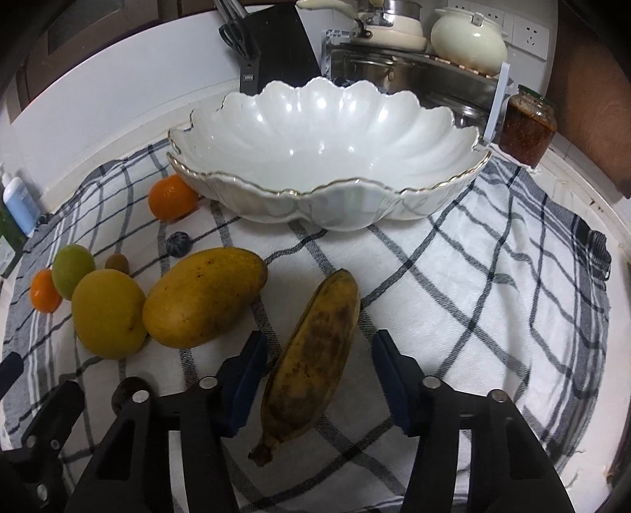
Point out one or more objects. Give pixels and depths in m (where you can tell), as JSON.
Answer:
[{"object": "spotted yellow banana", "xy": [327, 316], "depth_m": 0.111}, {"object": "round yellow fruit", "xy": [109, 314]}, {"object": "rack", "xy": [414, 51]}, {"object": "jar", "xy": [529, 126]}, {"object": "checked cloth", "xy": [493, 296], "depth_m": 0.143}, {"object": "mango", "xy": [205, 296], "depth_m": 0.111}]

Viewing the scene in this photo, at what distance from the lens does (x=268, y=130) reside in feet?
0.865

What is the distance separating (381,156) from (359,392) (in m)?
0.237

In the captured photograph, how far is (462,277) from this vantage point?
0.153m

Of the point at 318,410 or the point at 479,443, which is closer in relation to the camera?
the point at 479,443

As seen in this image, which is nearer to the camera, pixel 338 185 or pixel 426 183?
pixel 338 185

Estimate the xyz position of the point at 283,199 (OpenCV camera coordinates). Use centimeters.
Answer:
(-1.7, -3.4, 11.2)

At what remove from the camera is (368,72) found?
36.5 centimetres

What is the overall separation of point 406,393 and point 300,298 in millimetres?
91

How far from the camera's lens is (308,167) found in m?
0.229

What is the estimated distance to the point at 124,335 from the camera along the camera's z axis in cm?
9.7

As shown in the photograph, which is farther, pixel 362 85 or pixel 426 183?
pixel 362 85

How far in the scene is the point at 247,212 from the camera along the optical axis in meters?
0.133

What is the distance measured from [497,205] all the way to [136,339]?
33.3 cm

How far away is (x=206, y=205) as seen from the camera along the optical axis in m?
0.202

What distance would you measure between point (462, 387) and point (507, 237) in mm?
155

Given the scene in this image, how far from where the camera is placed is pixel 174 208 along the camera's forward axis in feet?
0.564

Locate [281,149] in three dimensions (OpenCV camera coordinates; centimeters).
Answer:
(-4.3, -14.0, 25.4)
